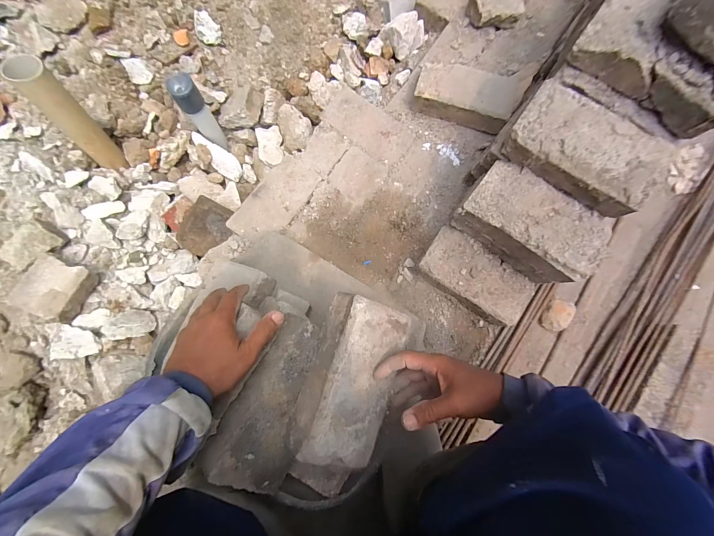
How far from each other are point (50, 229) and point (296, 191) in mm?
542

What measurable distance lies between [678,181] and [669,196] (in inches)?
1.47

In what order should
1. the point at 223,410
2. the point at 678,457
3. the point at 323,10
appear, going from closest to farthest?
the point at 678,457 → the point at 223,410 → the point at 323,10

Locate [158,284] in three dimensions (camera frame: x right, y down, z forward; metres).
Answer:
(-0.447, 0.037, 0.695)

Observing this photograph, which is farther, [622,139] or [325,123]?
[325,123]

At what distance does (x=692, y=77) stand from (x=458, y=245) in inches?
14.31

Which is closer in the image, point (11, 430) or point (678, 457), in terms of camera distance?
point (678, 457)

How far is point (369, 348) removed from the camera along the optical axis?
0.402 metres

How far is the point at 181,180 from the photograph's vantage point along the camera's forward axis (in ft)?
2.550

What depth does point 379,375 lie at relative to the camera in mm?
402

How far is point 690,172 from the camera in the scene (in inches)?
28.62

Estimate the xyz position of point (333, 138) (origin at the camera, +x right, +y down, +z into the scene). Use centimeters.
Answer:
(-5.3, -29.3, 69.8)

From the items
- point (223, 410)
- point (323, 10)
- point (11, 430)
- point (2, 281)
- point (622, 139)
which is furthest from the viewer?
point (323, 10)

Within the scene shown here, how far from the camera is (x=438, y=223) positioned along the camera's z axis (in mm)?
669

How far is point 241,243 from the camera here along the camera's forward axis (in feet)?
2.095

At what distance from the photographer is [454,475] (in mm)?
280

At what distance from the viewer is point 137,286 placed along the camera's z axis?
70.5cm

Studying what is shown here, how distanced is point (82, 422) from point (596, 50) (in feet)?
2.345

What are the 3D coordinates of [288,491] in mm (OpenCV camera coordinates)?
(-96, 314, 434)

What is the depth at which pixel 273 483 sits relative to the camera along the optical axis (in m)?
0.401

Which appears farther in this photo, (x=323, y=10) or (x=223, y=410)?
(x=323, y=10)

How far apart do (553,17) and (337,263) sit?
846mm

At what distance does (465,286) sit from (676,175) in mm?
619
